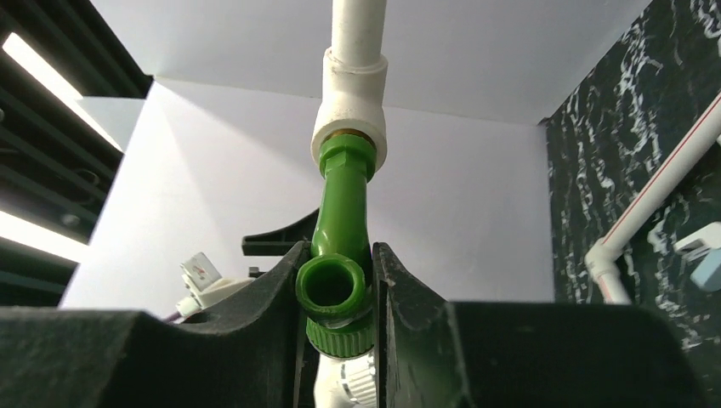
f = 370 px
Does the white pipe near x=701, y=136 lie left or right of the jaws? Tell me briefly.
Hmm, right.
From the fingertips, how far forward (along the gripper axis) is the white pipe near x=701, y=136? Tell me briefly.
About 0.215 metres along the axis.
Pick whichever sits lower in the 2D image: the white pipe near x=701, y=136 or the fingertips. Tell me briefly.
In the 2D image, the fingertips appear lower than the white pipe near x=701, y=136.
